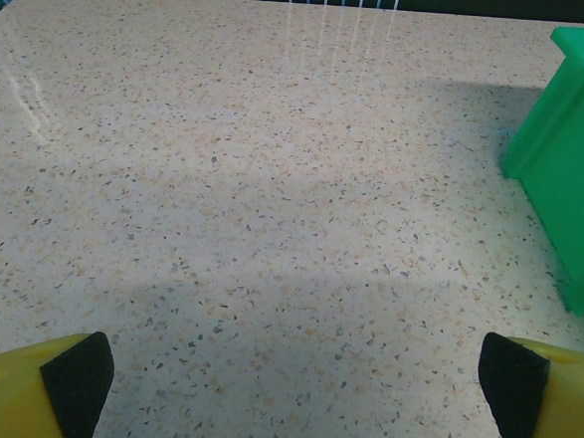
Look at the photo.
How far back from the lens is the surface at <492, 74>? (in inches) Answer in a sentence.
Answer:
The distance from the camera to the surface at <492, 74> comes out to 13 inches.
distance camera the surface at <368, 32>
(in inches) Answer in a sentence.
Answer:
The camera is separated from the surface at <368, 32> by 14 inches.
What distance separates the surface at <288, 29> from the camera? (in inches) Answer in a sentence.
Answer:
Along the camera's viewing axis, the surface at <288, 29> is 14 inches out.
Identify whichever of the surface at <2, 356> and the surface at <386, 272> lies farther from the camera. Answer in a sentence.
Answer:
Measured from the camera, the farther of the surface at <2, 356> and the surface at <386, 272> is the surface at <386, 272>.
